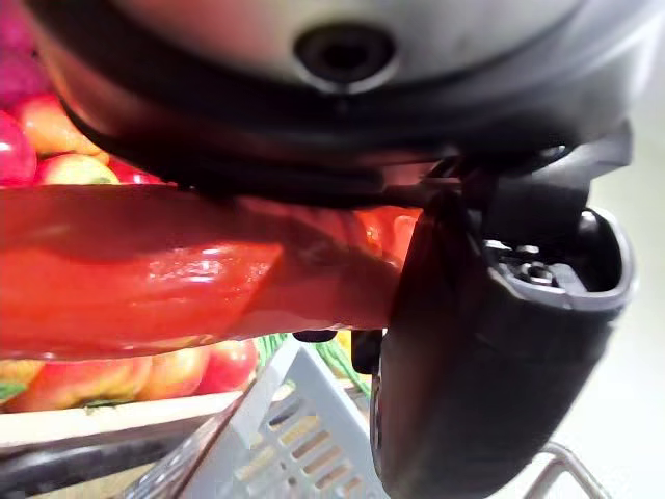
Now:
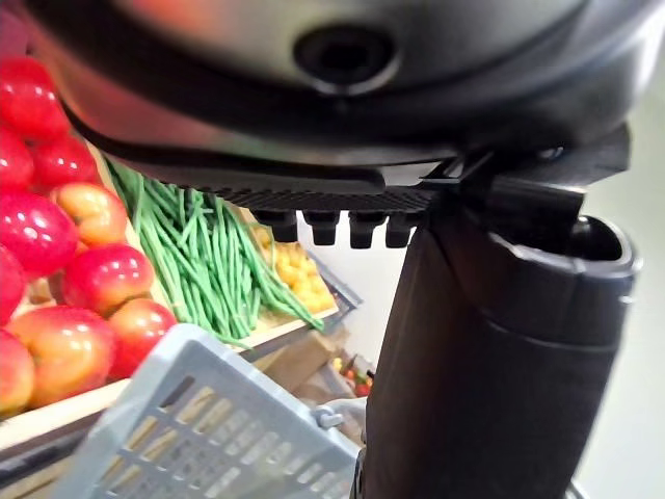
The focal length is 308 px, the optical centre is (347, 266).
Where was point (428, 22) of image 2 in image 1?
on the gripper
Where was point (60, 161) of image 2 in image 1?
hidden
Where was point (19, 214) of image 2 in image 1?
hidden
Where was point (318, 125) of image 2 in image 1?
on the gripper
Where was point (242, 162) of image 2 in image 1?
on the gripper
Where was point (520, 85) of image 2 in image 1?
on the gripper
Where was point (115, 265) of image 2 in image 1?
hidden
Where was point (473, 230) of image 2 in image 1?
on the gripper
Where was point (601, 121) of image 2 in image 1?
on the gripper
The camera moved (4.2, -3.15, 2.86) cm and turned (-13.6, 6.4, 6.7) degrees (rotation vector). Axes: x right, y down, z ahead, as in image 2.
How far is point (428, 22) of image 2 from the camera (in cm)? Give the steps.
Same point in image 1: it moves with the camera, so can't triangulate
Depth ≈ 3.6 cm
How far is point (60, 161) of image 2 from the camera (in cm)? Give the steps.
Same point in image 1: hidden, so can't triangulate
Depth ≈ 31.3 cm
